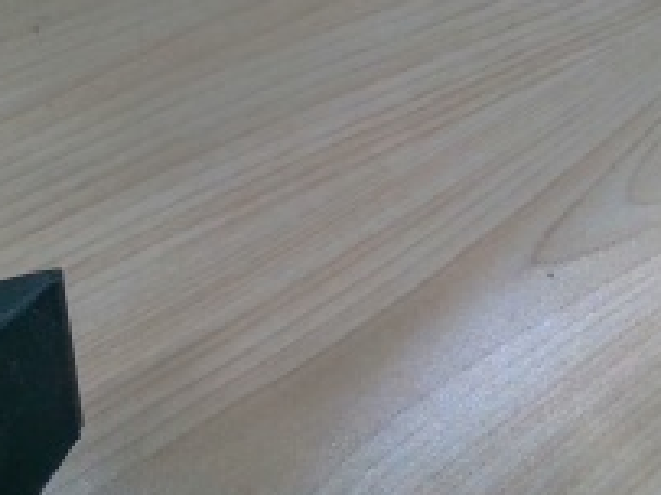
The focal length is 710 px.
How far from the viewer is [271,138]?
14.8cm

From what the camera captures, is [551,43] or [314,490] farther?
[551,43]

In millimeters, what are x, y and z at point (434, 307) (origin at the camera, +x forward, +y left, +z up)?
(120, -18, -10)

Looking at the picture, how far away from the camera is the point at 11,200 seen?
13.7 centimetres

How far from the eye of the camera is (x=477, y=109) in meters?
0.15

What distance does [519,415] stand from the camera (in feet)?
0.35

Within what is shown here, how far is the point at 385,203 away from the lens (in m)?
0.14

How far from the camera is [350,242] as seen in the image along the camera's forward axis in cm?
12.9

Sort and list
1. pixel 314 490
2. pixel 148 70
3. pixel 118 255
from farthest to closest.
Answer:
pixel 148 70 > pixel 118 255 > pixel 314 490

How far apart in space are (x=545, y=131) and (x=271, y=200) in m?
0.06

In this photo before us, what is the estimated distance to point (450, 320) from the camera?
118 millimetres

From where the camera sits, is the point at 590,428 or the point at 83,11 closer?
the point at 590,428

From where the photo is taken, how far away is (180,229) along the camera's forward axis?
131 millimetres

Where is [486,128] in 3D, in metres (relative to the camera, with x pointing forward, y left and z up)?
(0.149, -0.033, 0.025)

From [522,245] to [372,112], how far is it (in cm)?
4.6

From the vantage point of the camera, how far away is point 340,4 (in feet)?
0.59

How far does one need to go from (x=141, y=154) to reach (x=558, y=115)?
0.09 m

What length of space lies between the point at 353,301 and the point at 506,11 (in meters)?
0.10

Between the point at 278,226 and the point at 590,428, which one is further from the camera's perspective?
the point at 278,226

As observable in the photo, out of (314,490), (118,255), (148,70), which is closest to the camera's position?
(314,490)

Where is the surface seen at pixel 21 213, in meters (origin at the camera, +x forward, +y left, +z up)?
(0.135, 0.059, 0.006)

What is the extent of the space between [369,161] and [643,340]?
0.201ft

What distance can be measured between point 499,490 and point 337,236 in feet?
0.17
